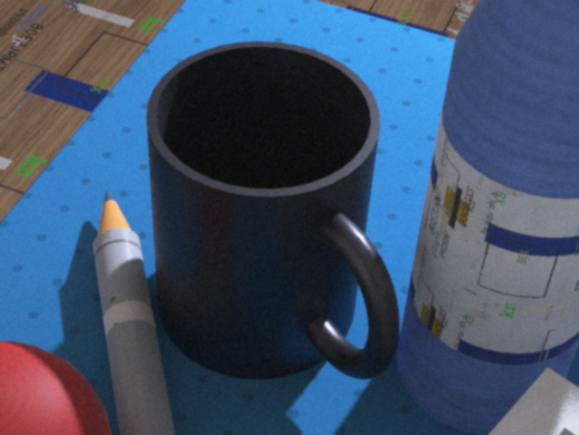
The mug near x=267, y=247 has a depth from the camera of 0.351 m.
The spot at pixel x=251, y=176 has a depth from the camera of 0.428 m.
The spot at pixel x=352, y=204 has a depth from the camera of 0.357 m.
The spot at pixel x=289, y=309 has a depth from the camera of 0.376 m.
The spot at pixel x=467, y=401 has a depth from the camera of 0.379 m.
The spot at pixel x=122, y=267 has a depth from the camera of 0.411 m.
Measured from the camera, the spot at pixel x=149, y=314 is 0.402 m away.
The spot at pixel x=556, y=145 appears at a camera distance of 0.294 m.
